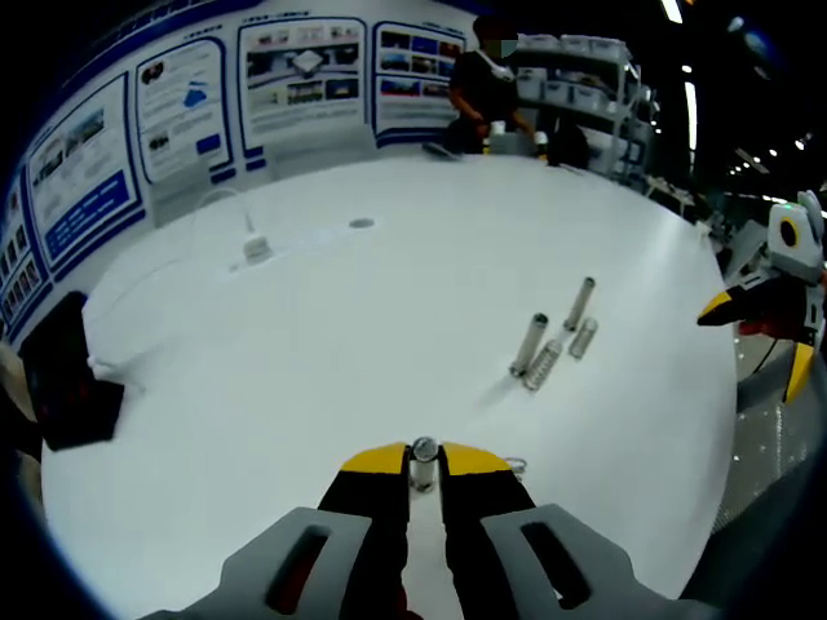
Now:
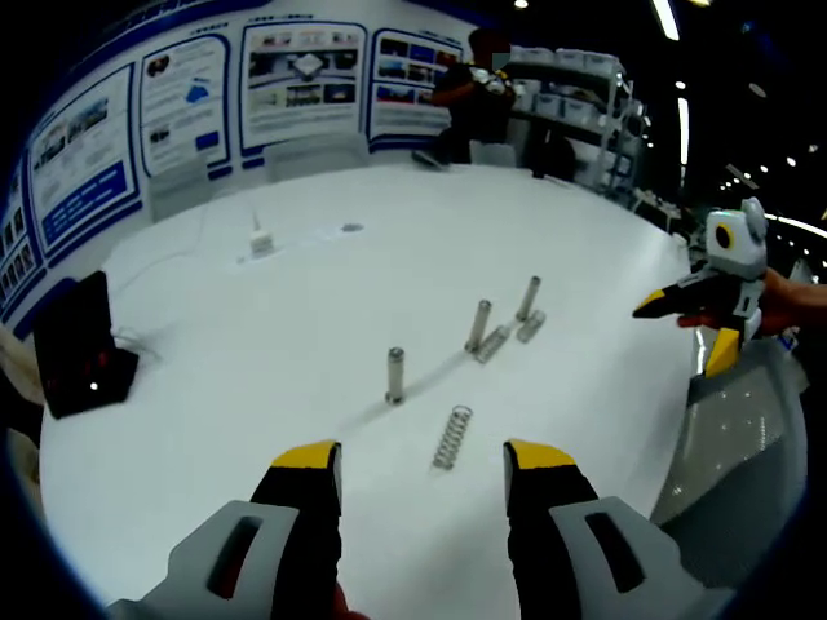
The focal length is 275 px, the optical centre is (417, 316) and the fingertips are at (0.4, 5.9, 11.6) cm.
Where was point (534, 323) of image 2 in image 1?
[586, 334]
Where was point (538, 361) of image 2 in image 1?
[595, 378]
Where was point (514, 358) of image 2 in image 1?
[569, 378]
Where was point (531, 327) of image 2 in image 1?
[584, 339]
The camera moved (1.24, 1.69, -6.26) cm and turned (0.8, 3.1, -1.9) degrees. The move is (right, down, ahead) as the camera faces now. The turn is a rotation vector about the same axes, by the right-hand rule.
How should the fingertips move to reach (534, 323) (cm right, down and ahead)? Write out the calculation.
Same point in image 1: (586, 334)
Lens distortion: too large to triangulate
Depth by eye ≈ 29.9 cm
Right of the camera ≈ 13.5 cm
Down from the camera ≈ 0.8 cm
From the fingertips = (right, down, depth) − fingertips = (13.5, 0.8, 29.9) − (0.4, 5.9, 11.6) = (13.1, -5.1, 18.3) cm
Between the fingers? no
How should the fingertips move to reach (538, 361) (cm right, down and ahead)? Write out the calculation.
Same point in image 1: (595, 378)
Lens distortion: too large to triangulate
Depth by eye ≈ 26.5 cm
Right of the camera ≈ 12.5 cm
Down from the camera ≈ 4.7 cm
From the fingertips = (right, down, depth) − fingertips = (12.5, 4.7, 26.5) − (0.4, 5.9, 11.6) = (12.1, -1.2, 14.9) cm
Between the fingers? no
